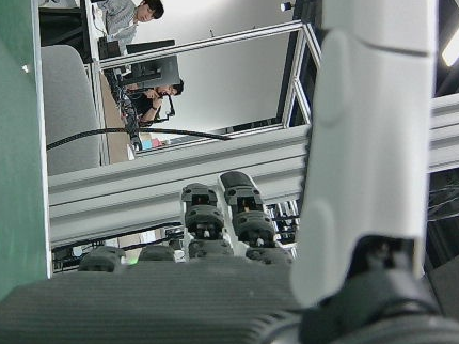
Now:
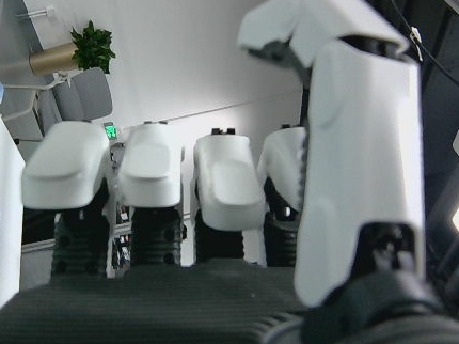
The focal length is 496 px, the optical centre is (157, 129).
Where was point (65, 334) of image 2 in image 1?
on the gripper
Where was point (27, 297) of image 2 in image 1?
on the gripper
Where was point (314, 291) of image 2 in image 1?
on the gripper
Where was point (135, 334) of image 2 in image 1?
on the gripper
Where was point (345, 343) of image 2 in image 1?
on the gripper
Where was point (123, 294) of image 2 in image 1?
on the gripper
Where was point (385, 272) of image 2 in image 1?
on the gripper
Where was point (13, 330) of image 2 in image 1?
on the gripper
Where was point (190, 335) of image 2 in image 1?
on the gripper
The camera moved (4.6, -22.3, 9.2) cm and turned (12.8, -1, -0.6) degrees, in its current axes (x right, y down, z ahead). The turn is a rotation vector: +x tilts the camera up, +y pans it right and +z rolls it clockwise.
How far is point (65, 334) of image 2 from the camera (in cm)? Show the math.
Same point in image 1: it moves with the camera, so can't triangulate
Estimated depth ~ 8.9 cm
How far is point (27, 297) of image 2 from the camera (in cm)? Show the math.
Same point in image 1: it moves with the camera, so can't triangulate
Estimated depth ~ 9.8 cm
